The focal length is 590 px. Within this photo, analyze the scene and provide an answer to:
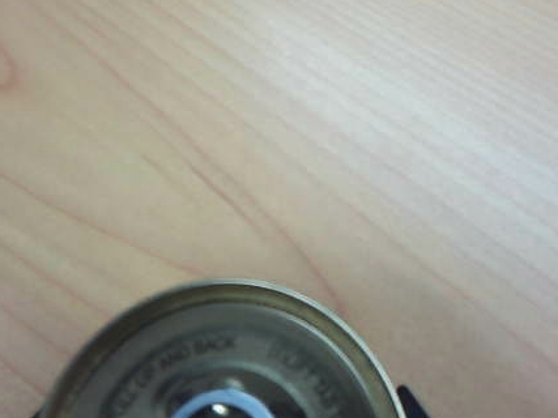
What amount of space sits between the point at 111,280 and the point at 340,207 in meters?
0.055

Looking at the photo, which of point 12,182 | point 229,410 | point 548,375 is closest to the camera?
point 229,410

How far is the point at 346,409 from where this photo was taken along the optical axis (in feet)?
0.292

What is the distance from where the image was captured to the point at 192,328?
0.308 ft

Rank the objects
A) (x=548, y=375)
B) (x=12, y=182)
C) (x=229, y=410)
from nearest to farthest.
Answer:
(x=229, y=410)
(x=548, y=375)
(x=12, y=182)

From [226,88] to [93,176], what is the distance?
0.132 feet

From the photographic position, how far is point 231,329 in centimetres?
9.4

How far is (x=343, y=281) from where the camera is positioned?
0.133 metres

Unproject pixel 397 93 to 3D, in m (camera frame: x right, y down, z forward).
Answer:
(0.031, -0.030, 0.152)

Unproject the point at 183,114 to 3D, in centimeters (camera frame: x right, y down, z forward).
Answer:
(-2.4, -2.4, 15.2)

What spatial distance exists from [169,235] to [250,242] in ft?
0.062

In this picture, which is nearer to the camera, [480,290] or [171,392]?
[171,392]

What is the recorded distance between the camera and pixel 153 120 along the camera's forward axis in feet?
0.495

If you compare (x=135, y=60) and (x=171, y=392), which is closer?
(x=171, y=392)

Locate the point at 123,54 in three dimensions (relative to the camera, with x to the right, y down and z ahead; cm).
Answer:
(-4.2, -4.2, 16.0)

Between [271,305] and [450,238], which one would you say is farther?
[450,238]

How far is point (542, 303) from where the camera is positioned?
0.129 metres

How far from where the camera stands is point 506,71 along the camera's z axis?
153mm

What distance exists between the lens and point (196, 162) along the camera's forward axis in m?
0.146

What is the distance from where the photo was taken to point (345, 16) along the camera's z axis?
0.531 feet

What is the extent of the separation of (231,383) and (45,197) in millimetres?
78

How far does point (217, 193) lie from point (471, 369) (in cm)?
6.8

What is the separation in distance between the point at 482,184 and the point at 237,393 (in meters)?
0.082
